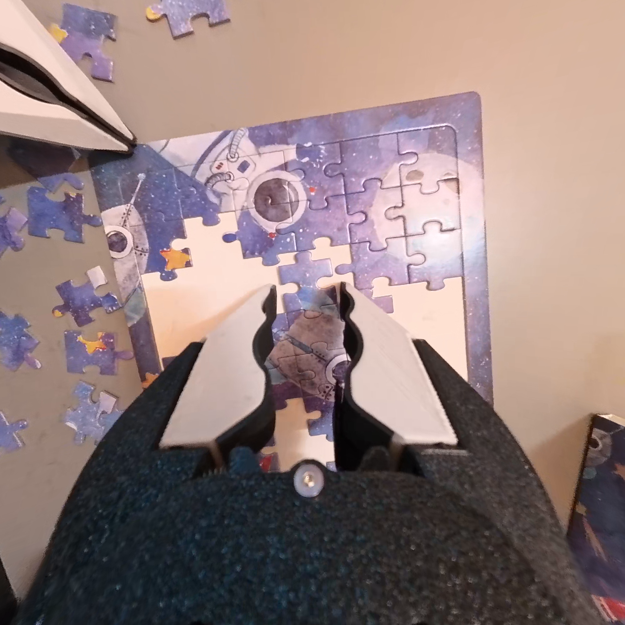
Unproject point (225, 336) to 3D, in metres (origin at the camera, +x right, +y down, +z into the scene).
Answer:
(-0.032, 0.009, 0.095)

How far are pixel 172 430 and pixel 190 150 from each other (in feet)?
0.48

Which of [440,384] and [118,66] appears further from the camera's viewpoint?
[118,66]

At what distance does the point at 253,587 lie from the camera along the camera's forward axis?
0.128ft

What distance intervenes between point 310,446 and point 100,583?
14.1 centimetres

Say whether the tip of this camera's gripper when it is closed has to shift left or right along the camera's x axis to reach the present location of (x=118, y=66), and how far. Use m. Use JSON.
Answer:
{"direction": "left", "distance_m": 0.103}

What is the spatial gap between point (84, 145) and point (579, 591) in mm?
217

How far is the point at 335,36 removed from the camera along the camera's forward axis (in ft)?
0.45

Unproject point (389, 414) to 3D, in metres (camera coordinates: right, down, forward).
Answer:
(0.020, 0.027, 0.068)

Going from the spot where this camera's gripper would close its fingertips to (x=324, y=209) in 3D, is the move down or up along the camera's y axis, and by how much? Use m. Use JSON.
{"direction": "up", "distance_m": 0.043}

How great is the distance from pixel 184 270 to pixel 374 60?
15.4cm

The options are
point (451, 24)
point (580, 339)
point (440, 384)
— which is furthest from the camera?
point (580, 339)

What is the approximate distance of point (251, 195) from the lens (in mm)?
149

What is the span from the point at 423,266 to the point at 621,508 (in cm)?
17.6

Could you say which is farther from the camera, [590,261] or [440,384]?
[590,261]

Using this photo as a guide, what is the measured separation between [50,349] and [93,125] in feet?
0.43

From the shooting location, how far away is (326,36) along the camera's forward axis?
137 millimetres

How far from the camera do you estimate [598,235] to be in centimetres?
14.9

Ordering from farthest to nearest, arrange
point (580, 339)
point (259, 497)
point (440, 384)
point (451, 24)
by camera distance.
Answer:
point (580, 339) > point (451, 24) > point (440, 384) > point (259, 497)

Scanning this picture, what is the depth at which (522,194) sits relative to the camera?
0.480 ft

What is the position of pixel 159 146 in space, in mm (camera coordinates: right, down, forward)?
(-85, -92, 145)

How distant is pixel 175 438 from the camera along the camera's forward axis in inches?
2.48

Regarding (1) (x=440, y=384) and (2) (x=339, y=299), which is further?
(2) (x=339, y=299)

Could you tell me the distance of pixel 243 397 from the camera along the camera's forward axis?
7.3 cm

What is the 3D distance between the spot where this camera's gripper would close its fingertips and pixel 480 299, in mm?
101

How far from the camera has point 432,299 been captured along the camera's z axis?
15.6 centimetres

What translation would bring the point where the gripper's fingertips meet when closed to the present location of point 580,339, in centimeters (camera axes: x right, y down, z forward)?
(16.2, 3.1, 0.5)
